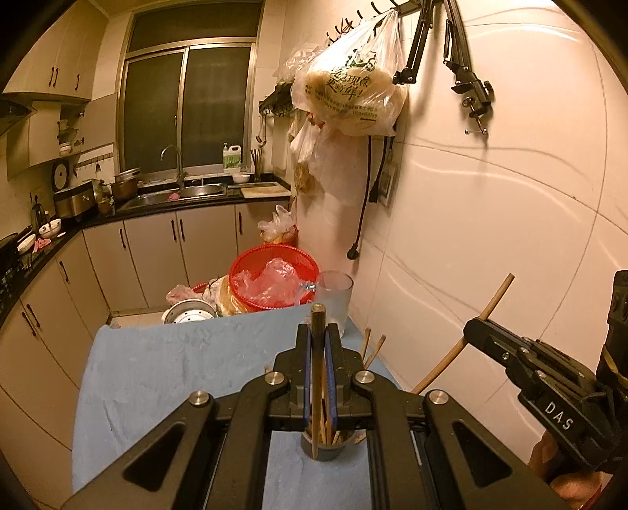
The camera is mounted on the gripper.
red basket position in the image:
(275, 281)
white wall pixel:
(491, 220)
